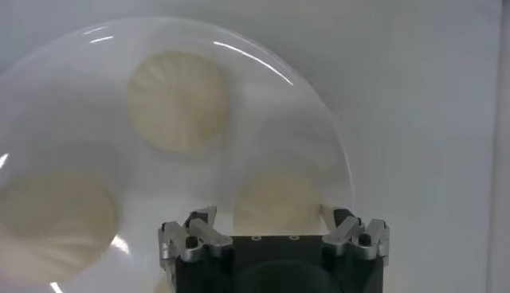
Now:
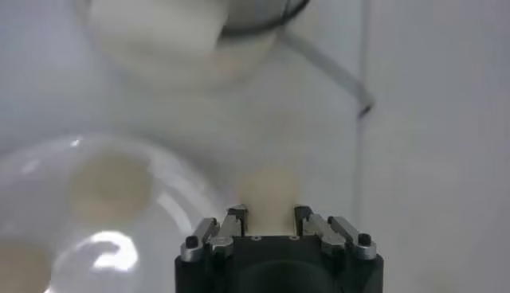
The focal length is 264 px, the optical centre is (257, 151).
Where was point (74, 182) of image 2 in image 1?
[125, 114]
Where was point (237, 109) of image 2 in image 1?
[327, 15]
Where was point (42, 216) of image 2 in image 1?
[91, 159]
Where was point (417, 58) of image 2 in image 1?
out of view
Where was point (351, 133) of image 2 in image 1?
[474, 49]
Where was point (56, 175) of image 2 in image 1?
[102, 104]
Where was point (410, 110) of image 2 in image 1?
out of view
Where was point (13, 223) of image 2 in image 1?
[59, 166]
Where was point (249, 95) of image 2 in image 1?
out of view
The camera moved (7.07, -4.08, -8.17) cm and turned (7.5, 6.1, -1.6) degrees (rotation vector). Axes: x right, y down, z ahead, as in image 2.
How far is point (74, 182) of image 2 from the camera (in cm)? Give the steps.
Match in image 1: (125, 114)
Lens distortion: small
With the camera's turn undone = (125, 114) rotated by (-7.5, -6.1, 1.6) degrees = (90, 143)
Shift in y = 143 - 182 = -39 px
Pixels from centre = 143 - 151 = -8 px
Depth = (focal length · move down - pixels from centre · move ahead) / shift = (264 · (-4.08) - (-8) · (-8.17)) / (-39) = (-1077.12 - 65.36) / (-39) = -1142.48 / (-39) = 29.3 cm
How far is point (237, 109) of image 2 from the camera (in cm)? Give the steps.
Match in image 1: (327, 15)
Lens distortion: small
With the camera's turn undone = (327, 15) rotated by (-7.5, -6.1, 1.6) degrees = (298, 60)
Shift in x = 298 - 237 = 61 px
Pixels from centre = 298 - 257 = 41 px
Depth = (focal length · move right - pixels from centre · move ahead) / shift = (264 · 7.07 - 41 · (-8.17)) / 61 = (1866.48 - (-334.97)) / 61 = 2201.45 / 61 = 36.1 cm
